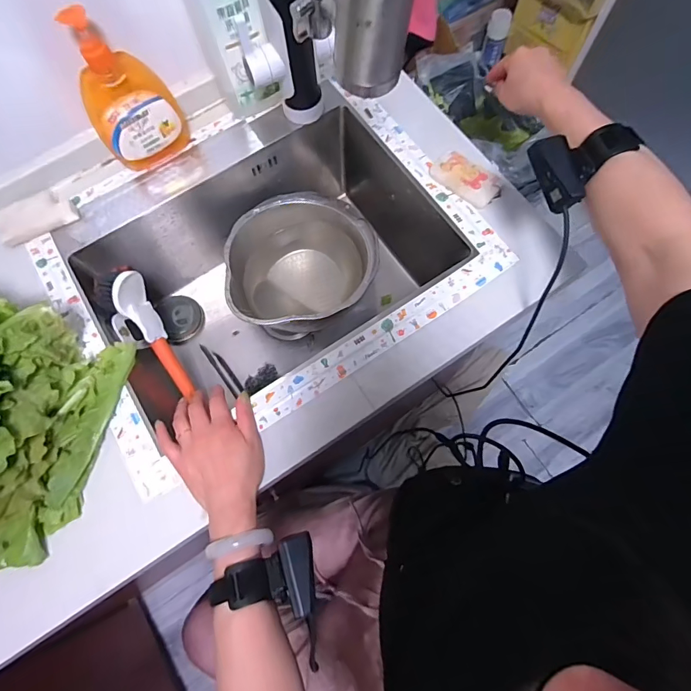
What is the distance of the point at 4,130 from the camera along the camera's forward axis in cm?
51.8

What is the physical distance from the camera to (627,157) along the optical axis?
1.238ft

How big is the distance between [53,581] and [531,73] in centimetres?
94.3

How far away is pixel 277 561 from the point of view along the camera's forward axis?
401mm

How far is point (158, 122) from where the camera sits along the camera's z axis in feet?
1.805

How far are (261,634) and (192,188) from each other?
0.564m

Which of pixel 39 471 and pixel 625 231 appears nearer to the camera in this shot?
pixel 625 231

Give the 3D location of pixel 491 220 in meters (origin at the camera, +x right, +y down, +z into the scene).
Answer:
(0.192, -0.165, 0.547)

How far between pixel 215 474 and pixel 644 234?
462 mm

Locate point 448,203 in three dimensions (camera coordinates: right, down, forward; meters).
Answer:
(0.138, -0.189, 0.554)

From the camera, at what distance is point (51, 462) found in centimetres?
44.0

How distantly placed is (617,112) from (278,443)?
133.1cm

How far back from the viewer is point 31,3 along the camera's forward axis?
1.496 feet

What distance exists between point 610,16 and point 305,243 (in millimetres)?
1022

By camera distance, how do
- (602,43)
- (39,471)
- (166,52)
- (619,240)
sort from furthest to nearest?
(602,43) > (166,52) > (39,471) > (619,240)

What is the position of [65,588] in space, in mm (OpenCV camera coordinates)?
(-433, 375, 641)

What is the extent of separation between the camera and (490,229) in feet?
1.773

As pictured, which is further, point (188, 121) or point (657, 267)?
point (188, 121)

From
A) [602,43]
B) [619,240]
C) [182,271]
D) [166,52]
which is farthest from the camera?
[602,43]

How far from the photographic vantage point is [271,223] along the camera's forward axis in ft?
2.168

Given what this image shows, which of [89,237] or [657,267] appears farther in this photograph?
[89,237]

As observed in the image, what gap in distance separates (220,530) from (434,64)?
706mm

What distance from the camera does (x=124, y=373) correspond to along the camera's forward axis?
498 mm
